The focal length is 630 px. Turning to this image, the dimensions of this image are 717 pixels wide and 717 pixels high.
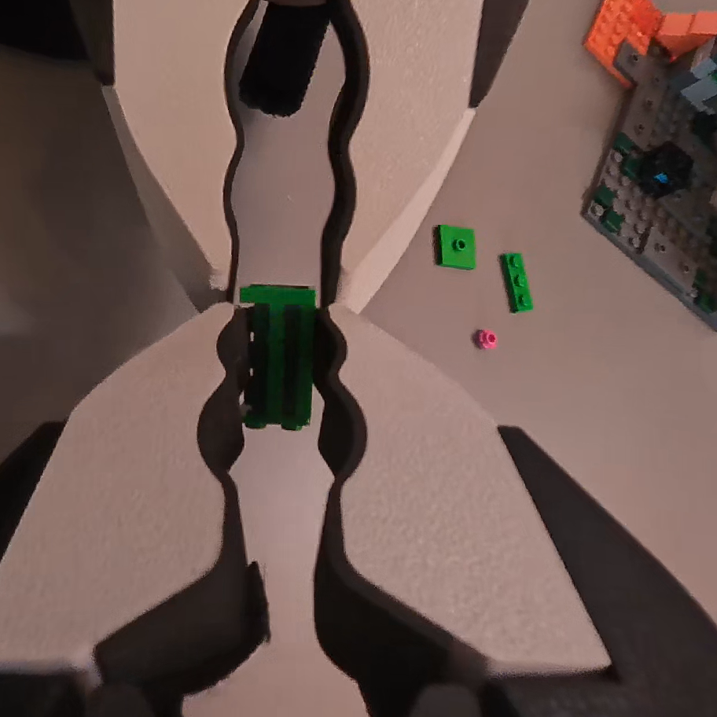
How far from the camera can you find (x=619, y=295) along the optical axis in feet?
0.975

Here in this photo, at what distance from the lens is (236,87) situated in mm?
218

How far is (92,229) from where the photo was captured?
0.184 meters

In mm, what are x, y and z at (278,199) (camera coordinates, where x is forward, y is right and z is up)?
(218, -30, 55)

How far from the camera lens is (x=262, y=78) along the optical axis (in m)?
0.202

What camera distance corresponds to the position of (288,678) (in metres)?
0.192

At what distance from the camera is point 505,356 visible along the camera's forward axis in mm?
258

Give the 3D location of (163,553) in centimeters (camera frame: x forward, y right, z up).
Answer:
(7.2, -2.4, -2.3)

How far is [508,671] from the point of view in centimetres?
6.5

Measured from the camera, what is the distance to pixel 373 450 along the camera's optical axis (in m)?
0.091

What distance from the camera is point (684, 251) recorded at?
0.318m
